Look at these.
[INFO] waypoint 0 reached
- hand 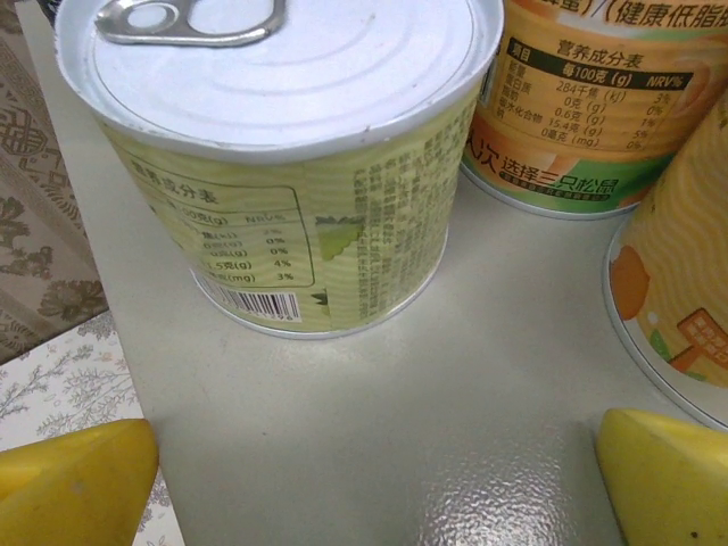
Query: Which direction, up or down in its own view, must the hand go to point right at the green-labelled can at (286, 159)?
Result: Up.
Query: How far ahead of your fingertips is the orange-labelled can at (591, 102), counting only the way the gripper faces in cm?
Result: About 3.4 centimetres.
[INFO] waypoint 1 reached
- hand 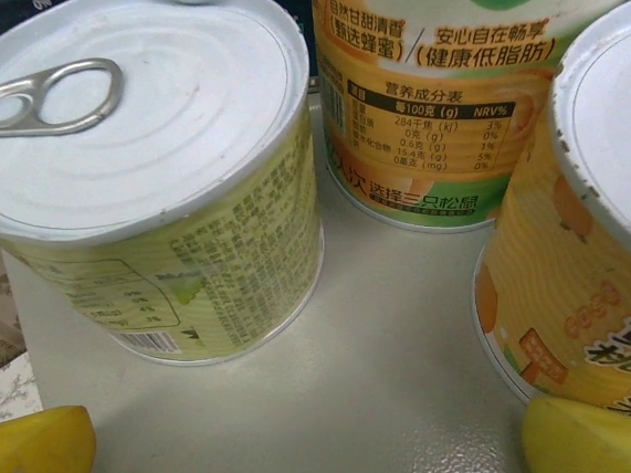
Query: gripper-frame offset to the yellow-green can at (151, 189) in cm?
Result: Left by 2.5 centimetres / up by 5.3 centimetres / back by 0.2 centimetres.
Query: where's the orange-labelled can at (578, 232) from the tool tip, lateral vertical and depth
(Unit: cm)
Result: Right by 4.1 centimetres / up by 4.8 centimetres / back by 0.9 centimetres.
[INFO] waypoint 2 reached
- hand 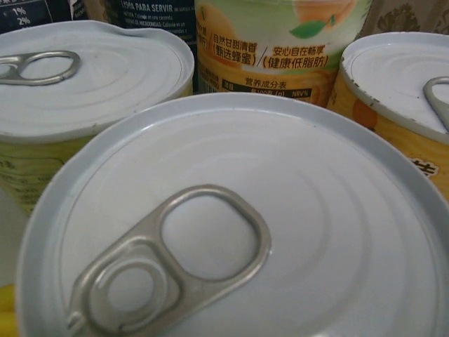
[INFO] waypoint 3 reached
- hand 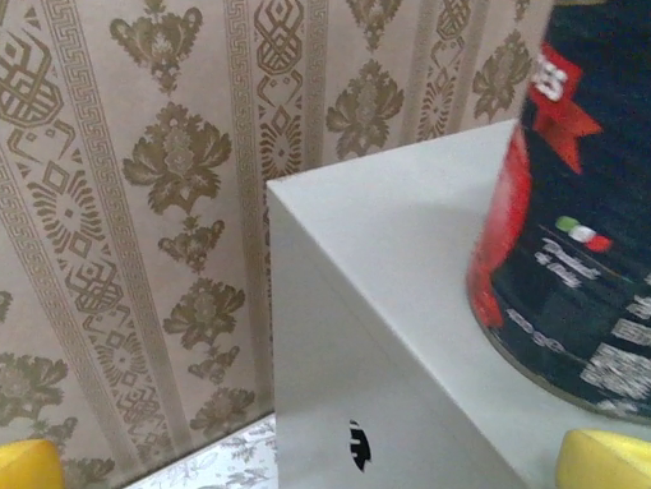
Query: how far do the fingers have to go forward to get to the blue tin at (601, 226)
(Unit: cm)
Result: About 1.4 centimetres.
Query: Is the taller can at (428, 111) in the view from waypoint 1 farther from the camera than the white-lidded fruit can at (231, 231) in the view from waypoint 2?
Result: Yep.
